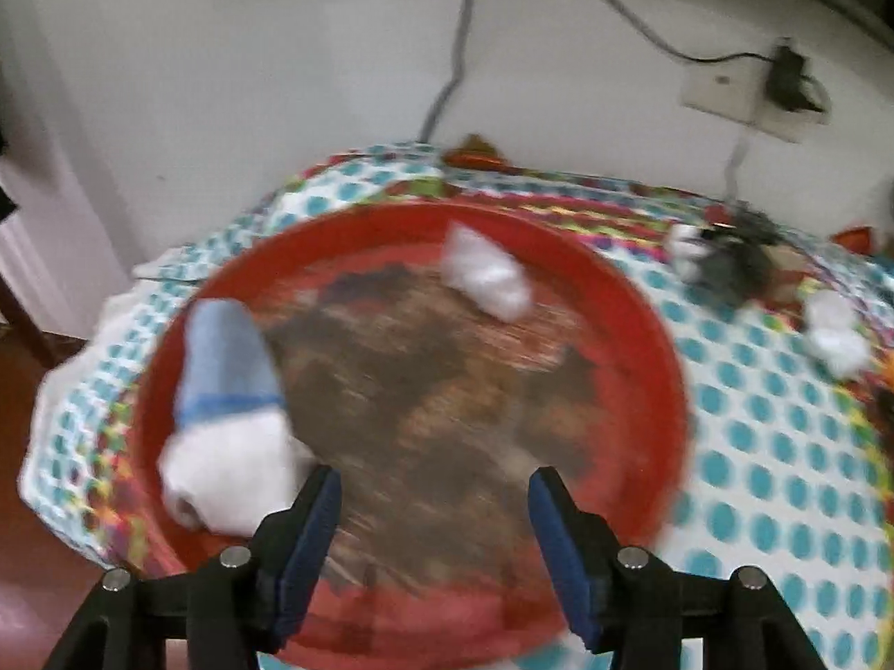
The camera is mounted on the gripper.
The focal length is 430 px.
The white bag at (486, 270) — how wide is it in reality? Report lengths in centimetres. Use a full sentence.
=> The white bag at (486, 270) is roughly 4.1 centimetres across.
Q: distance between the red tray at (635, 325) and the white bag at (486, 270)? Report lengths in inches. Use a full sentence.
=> The direct distance between the red tray at (635, 325) and the white bag at (486, 270) works out to 4.1 inches.
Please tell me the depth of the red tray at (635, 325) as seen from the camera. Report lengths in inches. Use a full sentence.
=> The red tray at (635, 325) has a depth from the camera of 9.7 inches.
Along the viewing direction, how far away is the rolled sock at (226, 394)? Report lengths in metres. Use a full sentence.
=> The estimated depth of the rolled sock at (226, 394) from the camera is 0.216 metres.
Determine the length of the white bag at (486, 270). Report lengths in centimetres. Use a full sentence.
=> At its longest, the white bag at (486, 270) measures roughly 7.2 centimetres.
